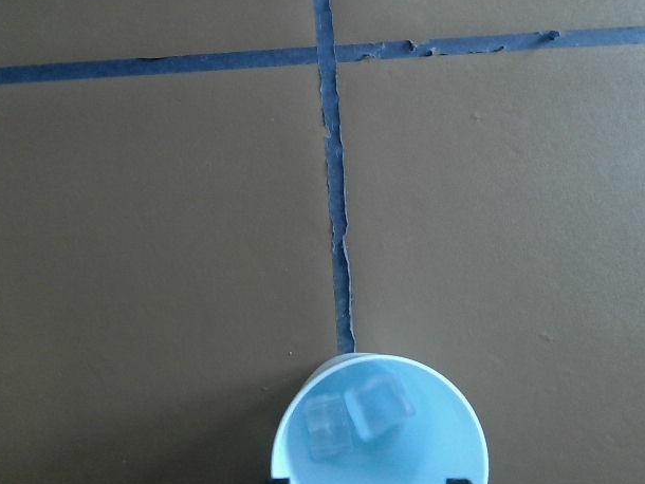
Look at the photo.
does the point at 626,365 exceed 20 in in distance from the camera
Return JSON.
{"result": false}
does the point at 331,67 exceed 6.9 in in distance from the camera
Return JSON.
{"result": true}
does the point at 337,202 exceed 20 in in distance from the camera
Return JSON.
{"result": false}
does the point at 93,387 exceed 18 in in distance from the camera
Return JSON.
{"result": false}
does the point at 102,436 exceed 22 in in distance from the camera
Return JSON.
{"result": false}
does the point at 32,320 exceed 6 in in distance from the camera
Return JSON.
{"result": true}
